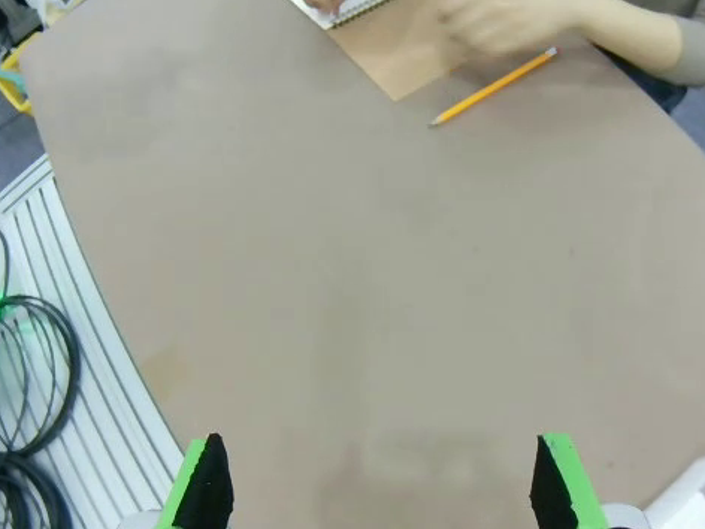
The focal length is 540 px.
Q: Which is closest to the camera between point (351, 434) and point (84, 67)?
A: point (351, 434)
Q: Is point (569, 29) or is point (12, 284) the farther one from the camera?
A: point (12, 284)
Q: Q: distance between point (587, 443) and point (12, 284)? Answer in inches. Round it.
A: ~30 inches
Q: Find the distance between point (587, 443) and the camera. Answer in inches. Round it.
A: ~16 inches
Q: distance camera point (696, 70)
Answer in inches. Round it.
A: ~19 inches
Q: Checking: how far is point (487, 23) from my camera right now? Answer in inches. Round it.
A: ~18 inches
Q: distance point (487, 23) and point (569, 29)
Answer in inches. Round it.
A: ~3 inches
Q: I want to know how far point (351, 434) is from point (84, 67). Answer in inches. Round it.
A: ~23 inches
